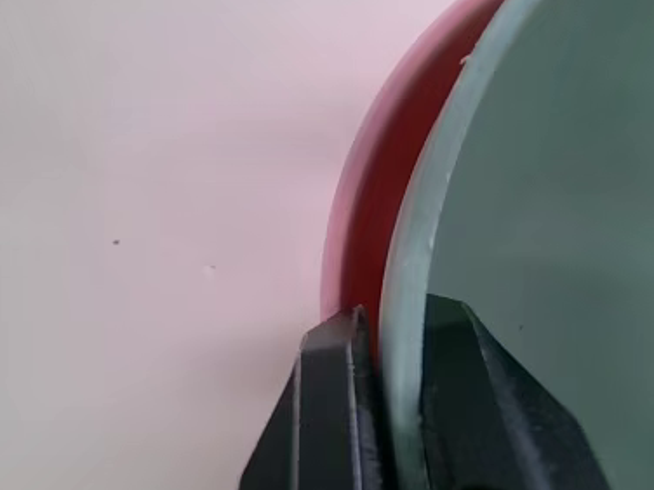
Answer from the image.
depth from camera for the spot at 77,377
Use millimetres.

164 millimetres

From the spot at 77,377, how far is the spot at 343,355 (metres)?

0.110 metres

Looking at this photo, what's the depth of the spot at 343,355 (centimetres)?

7.6 centimetres

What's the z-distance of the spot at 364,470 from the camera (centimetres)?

6.5 centimetres

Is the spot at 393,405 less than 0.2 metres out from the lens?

yes

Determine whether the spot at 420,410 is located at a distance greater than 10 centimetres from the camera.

no

